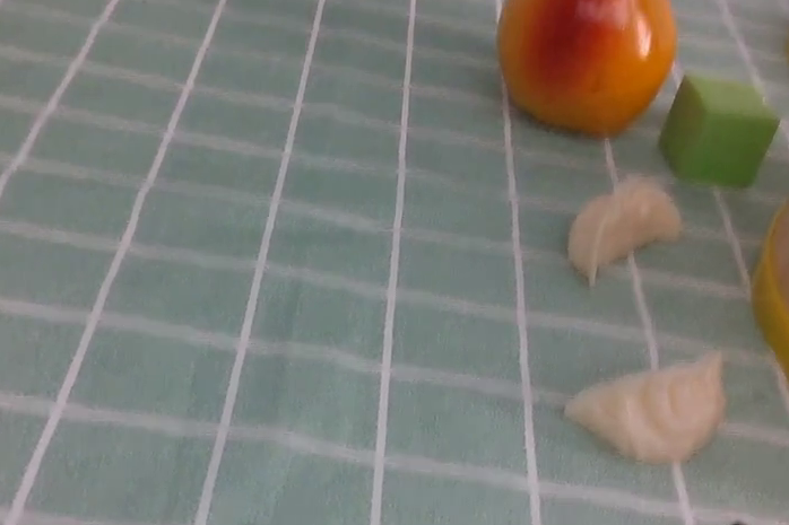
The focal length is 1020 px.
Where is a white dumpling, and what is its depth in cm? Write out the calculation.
Location: (653, 412)
Opposite edges: (592, 434), (725, 399)
Span in pixels = √((725 - 592)² + (434 - 399)²) = 138 px
Actual span ≈ 4.7 cm
Distance = focal length × actual span / span in pixels = 1020 × 4.7 / 138 = 34.7 cm
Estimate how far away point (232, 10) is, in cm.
50.8
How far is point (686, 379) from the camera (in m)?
0.328
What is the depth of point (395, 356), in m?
0.339
